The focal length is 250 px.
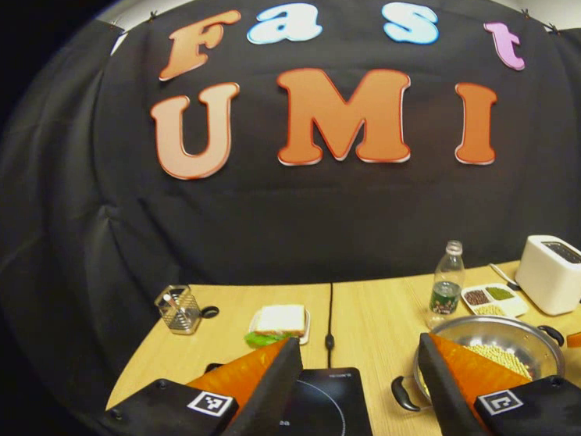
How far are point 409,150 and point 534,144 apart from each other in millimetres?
444

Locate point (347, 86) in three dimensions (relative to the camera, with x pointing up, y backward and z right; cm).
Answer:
(36.1, -50.7, 11.4)

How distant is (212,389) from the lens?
8.3cm

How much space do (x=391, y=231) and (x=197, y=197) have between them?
552 mm

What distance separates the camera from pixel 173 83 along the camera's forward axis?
560 millimetres

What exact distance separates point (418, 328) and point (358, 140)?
508mm

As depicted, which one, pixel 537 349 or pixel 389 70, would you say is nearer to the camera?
pixel 537 349

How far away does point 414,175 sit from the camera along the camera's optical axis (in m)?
0.554

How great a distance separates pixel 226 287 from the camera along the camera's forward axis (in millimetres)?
684

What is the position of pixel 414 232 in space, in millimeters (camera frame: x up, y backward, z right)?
(-43, -603, 331)

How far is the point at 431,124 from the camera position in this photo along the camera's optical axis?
0.502 metres

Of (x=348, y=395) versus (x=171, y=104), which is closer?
(x=348, y=395)

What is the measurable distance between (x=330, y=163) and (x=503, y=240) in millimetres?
616

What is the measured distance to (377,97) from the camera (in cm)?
50.2

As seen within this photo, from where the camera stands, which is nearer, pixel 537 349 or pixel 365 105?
pixel 537 349

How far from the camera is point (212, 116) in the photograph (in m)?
0.587

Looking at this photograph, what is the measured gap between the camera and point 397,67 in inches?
18.20

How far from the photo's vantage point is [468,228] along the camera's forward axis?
0.576m

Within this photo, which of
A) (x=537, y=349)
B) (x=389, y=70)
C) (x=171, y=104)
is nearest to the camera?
(x=537, y=349)

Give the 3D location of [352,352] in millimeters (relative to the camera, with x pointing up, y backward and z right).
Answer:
(-287, -389, 101)

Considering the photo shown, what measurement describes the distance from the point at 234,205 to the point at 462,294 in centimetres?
64.1

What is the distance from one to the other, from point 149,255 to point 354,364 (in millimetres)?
741

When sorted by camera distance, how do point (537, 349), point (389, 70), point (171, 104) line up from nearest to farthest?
point (537, 349), point (389, 70), point (171, 104)
